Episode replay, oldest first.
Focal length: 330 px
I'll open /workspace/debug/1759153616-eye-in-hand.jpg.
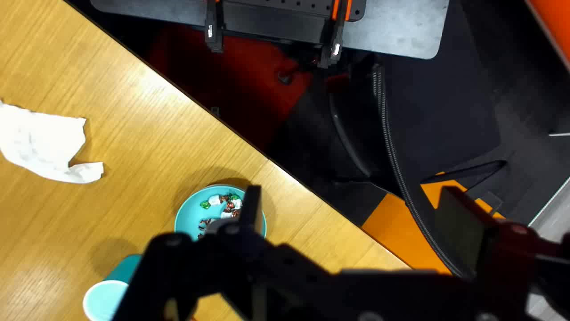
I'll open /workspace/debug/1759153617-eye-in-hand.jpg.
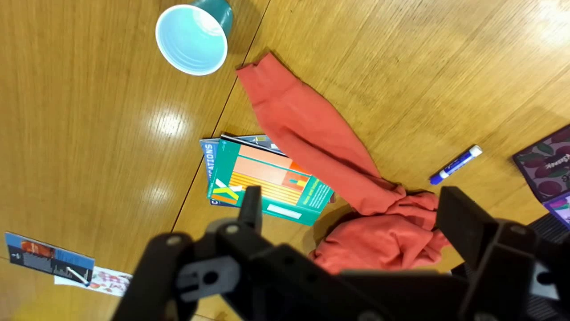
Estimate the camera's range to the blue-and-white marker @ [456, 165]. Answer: The camera is 681 millimetres from the blue-and-white marker @ [456, 165].
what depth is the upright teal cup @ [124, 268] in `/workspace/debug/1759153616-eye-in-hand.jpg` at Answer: Looks like 611 millimetres.
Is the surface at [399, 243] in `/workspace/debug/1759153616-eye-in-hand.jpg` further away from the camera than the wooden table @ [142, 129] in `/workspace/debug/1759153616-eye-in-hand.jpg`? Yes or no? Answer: Yes.
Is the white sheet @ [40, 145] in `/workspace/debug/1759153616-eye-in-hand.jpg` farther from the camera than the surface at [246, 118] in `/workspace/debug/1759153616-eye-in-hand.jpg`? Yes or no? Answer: No.
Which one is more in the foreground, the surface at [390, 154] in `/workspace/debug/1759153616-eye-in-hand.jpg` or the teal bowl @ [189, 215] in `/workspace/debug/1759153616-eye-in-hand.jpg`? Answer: The surface at [390, 154] in `/workspace/debug/1759153616-eye-in-hand.jpg` is nearer.
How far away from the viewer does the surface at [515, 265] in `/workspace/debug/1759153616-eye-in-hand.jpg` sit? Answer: Its depth is about 90 millimetres.
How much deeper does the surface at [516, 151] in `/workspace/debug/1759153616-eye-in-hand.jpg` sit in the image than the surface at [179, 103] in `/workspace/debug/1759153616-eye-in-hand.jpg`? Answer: That's about 1009 millimetres.
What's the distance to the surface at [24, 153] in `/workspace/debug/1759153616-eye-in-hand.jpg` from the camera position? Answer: The depth is 572 millimetres.
